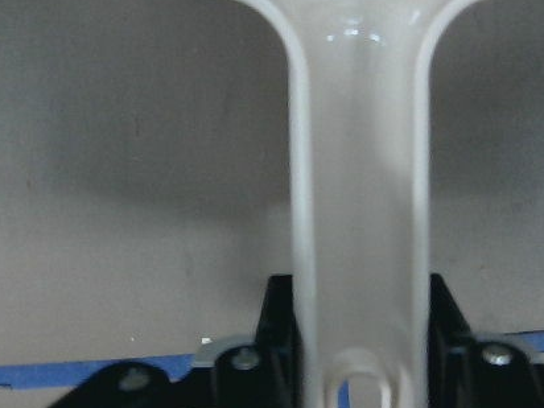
Q: Give the depth of the handle near 359,248 relative to the camera.
A: 143 millimetres
Q: Give the depth of the spot at pixel 210,114 relative to the camera.
A: 213 millimetres
Q: Give the depth of the spot at pixel 373,223 relative to the camera.
A: 142 millimetres
